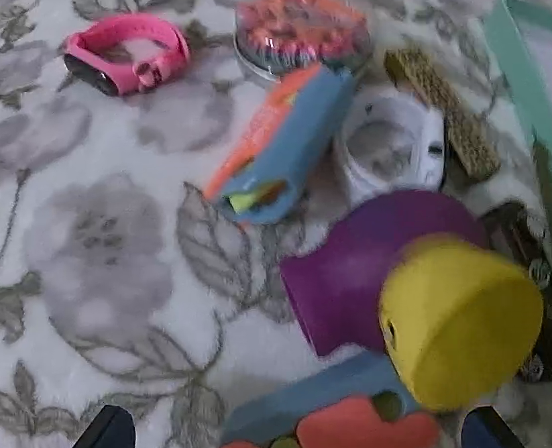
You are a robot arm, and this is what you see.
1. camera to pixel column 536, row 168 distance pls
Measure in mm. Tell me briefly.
The camera sees pixel column 536, row 168 at a depth of 181 mm.
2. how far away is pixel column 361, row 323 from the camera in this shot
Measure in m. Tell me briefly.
The z-distance from the camera to pixel column 361, row 323 is 0.117 m.
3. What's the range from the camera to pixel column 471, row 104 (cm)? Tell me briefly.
The estimated depth of pixel column 471, row 104 from the camera is 19.9 cm.
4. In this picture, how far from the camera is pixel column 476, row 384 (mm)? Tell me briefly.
In camera coordinates, pixel column 476, row 384 has a depth of 96 mm.
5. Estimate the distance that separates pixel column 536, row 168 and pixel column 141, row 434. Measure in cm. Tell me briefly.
distance from pixel column 536, row 168 to pixel column 141, row 434 is roughly 21.7 cm
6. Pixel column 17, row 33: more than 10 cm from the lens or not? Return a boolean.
true
